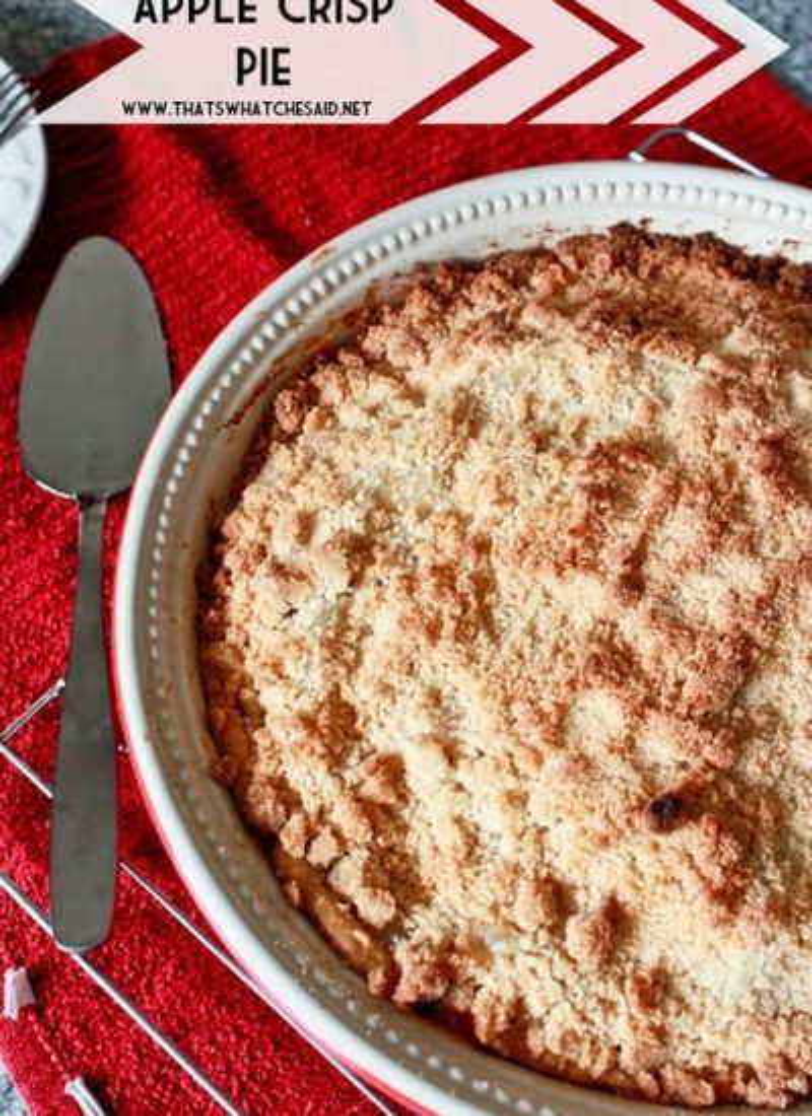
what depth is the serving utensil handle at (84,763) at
Estimated at 0.80m.

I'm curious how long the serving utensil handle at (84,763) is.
around 0.15m

